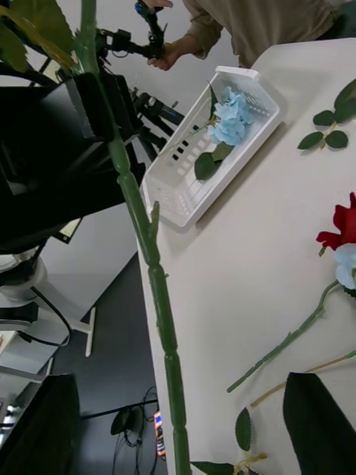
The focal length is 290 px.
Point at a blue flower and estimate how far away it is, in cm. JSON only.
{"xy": [344, 254], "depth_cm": 30.9}
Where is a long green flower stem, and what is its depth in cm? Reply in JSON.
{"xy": [319, 310], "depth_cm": 36.6}
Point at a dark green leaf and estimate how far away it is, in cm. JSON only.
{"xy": [242, 429], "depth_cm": 36.1}
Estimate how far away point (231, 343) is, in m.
0.460
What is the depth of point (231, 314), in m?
0.491
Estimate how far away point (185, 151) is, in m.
0.853
